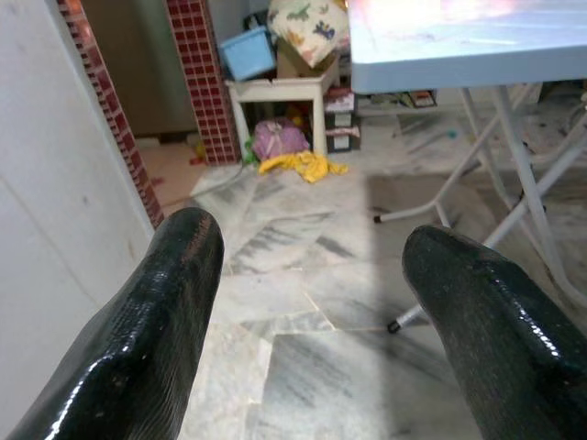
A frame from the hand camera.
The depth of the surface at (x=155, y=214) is 1.038 meters.
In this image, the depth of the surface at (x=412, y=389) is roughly 0.878 meters.
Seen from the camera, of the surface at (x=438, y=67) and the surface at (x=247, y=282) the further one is the surface at (x=247, y=282).
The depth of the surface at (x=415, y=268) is 0.102 meters.
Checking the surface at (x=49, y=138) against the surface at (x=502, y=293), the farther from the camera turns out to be the surface at (x=49, y=138).
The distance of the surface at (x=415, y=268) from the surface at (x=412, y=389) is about 0.900 meters.
